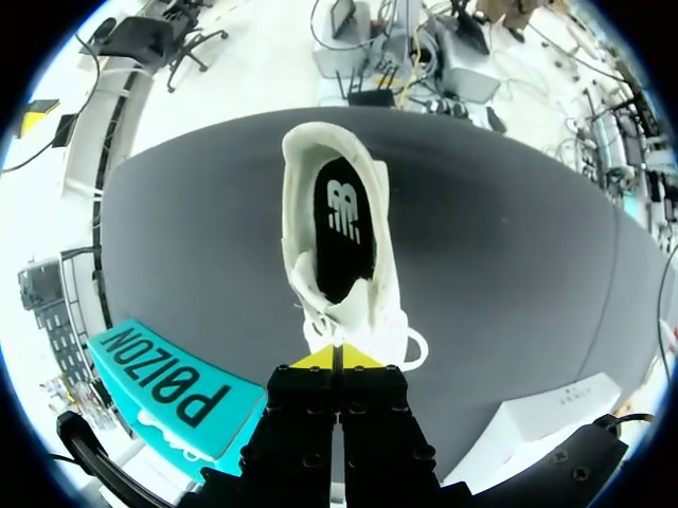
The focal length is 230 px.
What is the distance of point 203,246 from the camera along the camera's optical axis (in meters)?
0.279

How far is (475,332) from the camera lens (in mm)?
232

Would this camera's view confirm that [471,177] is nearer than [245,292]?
Yes

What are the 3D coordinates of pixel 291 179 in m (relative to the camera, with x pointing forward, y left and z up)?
(0.161, 0.037, 0.061)

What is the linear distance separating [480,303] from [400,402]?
0.705 ft

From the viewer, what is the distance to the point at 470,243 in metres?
0.220

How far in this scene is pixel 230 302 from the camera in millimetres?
283

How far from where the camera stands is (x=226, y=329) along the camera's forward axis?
29.3cm

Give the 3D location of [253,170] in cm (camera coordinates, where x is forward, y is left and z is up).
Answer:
(25.1, 10.8, 11.2)

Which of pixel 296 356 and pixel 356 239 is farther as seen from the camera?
pixel 296 356

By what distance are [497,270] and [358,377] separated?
22.9 centimetres

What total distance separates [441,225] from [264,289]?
0.223 meters

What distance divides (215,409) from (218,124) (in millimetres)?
411

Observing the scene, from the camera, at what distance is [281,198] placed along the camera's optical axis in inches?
9.82

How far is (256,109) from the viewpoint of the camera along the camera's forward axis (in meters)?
0.983

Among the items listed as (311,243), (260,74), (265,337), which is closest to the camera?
(311,243)

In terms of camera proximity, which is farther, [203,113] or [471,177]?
[203,113]

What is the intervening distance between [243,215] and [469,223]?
27.1 centimetres

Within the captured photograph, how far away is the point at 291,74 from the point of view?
3.020ft

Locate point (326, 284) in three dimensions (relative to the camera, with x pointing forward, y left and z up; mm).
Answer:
(216, 13, -24)

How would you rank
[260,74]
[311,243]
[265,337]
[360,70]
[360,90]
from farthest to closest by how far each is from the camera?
1. [260,74]
2. [360,90]
3. [360,70]
4. [265,337]
5. [311,243]

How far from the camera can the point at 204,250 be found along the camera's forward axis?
28.0cm

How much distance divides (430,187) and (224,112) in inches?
55.22
